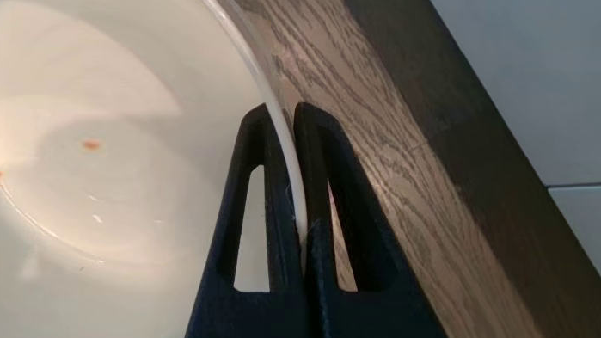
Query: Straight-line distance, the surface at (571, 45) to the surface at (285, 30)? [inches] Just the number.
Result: 13.5
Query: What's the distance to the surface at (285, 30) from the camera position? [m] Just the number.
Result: 0.691
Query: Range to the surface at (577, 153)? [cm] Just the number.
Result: 51.8
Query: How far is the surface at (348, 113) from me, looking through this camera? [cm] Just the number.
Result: 69.1
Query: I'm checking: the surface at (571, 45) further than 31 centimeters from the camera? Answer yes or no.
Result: Yes
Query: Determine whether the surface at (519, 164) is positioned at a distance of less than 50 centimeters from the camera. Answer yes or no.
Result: No
